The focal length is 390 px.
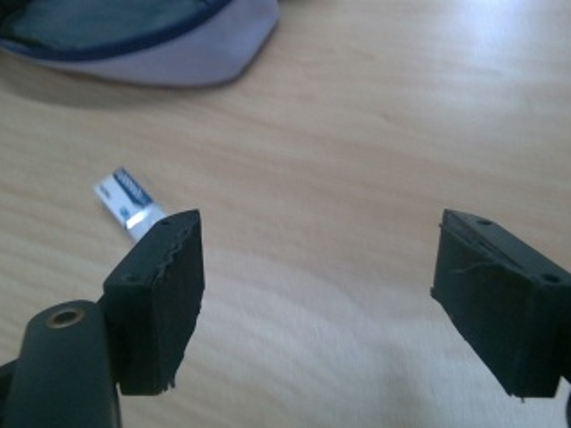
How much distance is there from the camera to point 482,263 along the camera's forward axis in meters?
0.081

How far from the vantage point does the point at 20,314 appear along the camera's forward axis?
0.530ft

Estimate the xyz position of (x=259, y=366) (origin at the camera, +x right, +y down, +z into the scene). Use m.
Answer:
(-0.009, 0.055, 0.140)

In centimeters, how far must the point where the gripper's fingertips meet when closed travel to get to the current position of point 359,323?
5.0

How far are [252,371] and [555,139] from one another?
0.579ft

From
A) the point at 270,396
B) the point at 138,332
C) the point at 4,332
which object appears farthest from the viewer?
the point at 4,332

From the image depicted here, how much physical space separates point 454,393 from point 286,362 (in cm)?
5.8

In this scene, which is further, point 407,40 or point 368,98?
point 407,40

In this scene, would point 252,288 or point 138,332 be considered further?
point 252,288

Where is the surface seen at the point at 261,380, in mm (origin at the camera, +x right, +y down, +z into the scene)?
(-8, 59, 137)

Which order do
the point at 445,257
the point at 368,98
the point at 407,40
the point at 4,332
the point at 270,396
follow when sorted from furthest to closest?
the point at 407,40 → the point at 368,98 → the point at 4,332 → the point at 270,396 → the point at 445,257

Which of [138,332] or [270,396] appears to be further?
[270,396]

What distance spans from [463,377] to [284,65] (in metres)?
0.196

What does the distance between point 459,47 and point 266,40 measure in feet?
0.401

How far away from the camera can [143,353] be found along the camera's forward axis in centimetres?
6.9

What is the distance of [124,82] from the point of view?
24.9 cm

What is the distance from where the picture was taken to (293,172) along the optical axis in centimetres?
19.1

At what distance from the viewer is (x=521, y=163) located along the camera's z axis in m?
0.180

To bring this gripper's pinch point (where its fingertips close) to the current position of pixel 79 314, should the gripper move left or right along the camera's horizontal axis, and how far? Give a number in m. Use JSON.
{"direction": "left", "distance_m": 0.044}

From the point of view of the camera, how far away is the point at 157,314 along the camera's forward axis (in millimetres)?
69

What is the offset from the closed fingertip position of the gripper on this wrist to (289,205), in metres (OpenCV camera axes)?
(-0.007, -0.012, 0.067)

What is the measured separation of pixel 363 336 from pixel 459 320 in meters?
0.057

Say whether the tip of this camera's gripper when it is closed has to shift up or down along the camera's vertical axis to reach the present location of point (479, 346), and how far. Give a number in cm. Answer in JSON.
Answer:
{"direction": "down", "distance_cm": 2.0}

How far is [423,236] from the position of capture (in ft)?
0.536

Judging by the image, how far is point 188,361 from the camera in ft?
0.472

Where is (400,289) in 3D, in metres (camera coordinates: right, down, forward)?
(0.045, 0.030, 0.151)

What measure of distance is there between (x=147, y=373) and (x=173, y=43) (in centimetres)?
18.5
